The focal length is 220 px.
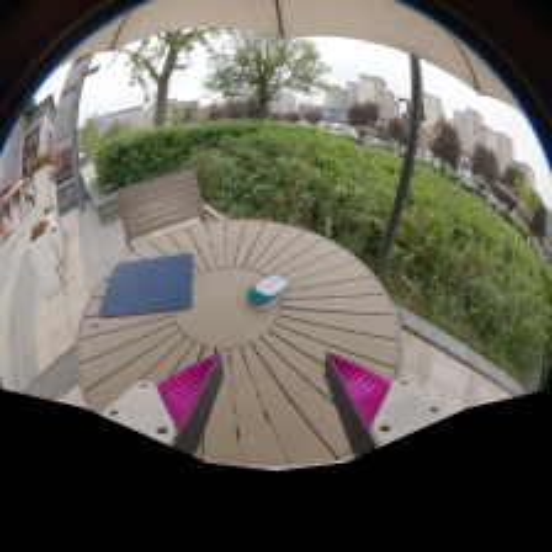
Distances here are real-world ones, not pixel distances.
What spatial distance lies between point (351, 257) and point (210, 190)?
7.598 feet

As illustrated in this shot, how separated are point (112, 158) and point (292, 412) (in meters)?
3.539

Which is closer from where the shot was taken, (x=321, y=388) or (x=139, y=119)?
(x=321, y=388)

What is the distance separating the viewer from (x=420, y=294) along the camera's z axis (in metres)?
1.363

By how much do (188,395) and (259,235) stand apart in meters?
0.616

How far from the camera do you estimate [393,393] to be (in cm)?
8.7

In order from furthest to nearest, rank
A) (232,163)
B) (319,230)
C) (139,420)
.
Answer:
(232,163) → (319,230) → (139,420)

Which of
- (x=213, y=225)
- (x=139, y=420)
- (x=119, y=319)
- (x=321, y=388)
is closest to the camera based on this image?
(x=139, y=420)

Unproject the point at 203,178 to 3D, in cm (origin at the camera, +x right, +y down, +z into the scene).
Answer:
(-93.7, -123.9, 246.7)

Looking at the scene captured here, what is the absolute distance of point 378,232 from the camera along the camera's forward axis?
1.516m

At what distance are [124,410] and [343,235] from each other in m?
1.802

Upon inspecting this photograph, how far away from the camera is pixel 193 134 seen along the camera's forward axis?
9.268 feet

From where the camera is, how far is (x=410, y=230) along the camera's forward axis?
132.0 cm

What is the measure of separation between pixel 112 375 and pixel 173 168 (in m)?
3.499

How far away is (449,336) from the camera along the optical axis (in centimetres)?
126.2

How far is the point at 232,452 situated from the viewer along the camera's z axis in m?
0.229

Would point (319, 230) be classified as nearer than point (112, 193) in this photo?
Yes

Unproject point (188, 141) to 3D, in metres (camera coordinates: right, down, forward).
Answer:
(-1.445, -2.198, 2.831)

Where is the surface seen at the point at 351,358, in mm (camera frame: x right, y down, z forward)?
(142, 158, 369)

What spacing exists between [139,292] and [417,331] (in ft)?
5.557

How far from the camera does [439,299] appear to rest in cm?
128.3

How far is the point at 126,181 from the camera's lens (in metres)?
2.408

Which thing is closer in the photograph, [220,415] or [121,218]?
[220,415]
